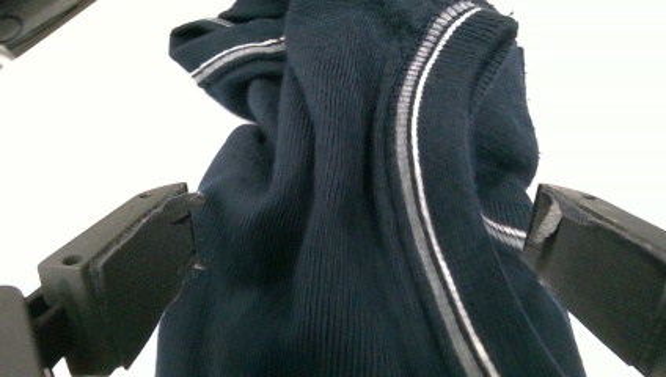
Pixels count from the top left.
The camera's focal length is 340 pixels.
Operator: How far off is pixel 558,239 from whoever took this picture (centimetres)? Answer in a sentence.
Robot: In camera coordinates, pixel 558,239 has a depth of 8.2 centimeters.
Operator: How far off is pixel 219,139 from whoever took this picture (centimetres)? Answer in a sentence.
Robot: In camera coordinates, pixel 219,139 has a depth of 22.1 centimeters.
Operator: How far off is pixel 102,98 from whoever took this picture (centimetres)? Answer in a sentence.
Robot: In camera coordinates, pixel 102,98 has a depth of 24.7 centimeters.
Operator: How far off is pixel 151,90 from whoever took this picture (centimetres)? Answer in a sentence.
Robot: In camera coordinates, pixel 151,90 has a depth of 24.6 centimeters.
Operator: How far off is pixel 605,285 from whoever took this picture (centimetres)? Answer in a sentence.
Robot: In camera coordinates, pixel 605,285 has a depth of 7.1 centimeters.
